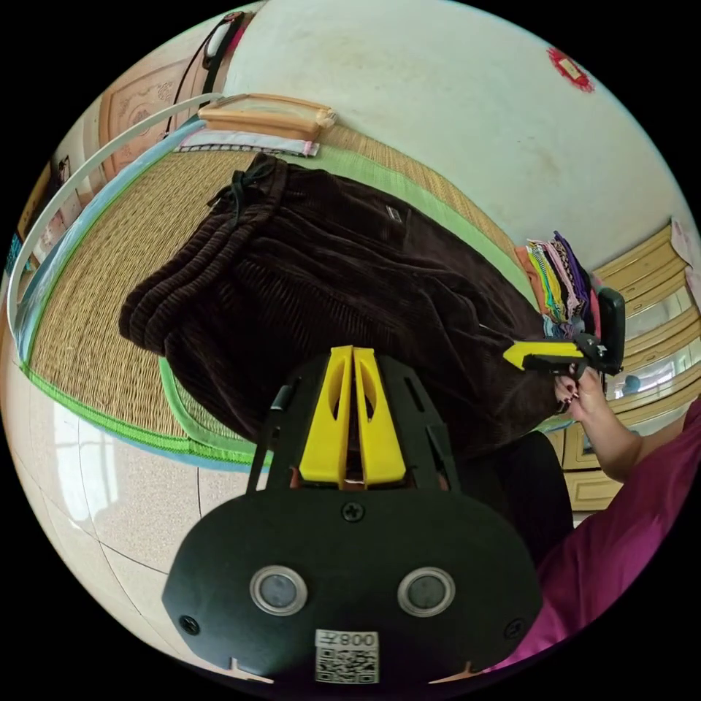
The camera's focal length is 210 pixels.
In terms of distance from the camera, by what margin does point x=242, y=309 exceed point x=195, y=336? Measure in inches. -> 1.6 inches.
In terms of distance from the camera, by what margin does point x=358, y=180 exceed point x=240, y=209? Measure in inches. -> 8.8 inches.
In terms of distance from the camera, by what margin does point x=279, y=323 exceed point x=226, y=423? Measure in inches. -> 1.9 inches.
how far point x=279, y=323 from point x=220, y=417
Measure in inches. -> 5.8 inches.
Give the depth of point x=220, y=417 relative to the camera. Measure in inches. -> 8.7 inches.
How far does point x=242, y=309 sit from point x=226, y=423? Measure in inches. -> 5.9 inches.
